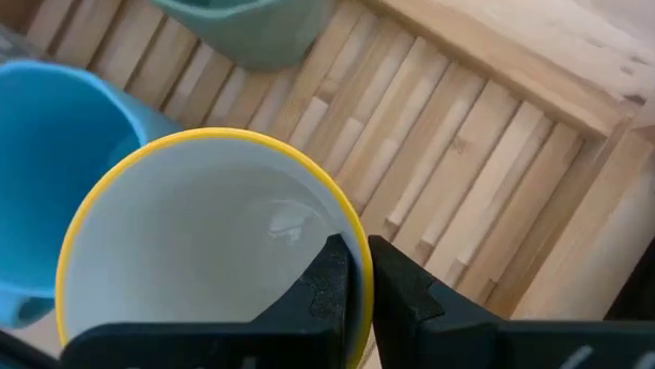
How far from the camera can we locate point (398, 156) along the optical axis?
0.751 feet

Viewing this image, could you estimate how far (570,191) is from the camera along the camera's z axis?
0.22 metres

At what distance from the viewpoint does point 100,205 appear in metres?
0.10

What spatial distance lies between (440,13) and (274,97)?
0.12 meters

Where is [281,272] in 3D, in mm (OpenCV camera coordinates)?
(-19, 36, 140)

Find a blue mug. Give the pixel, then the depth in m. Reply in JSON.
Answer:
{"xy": [41, 155], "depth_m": 0.174}

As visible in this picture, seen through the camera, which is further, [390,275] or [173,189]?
[173,189]

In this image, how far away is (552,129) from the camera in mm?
227

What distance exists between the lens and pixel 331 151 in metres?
0.23

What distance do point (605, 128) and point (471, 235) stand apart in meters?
0.10

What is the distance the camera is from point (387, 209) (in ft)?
0.76

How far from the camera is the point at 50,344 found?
0.769 feet

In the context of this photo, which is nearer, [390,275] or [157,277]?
[390,275]

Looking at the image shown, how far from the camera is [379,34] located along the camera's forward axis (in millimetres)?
224

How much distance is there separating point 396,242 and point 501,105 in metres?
0.11

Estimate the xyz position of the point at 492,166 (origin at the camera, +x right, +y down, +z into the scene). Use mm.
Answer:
(108, -12, 229)

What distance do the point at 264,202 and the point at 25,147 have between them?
0.416ft

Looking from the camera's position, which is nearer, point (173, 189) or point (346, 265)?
point (346, 265)
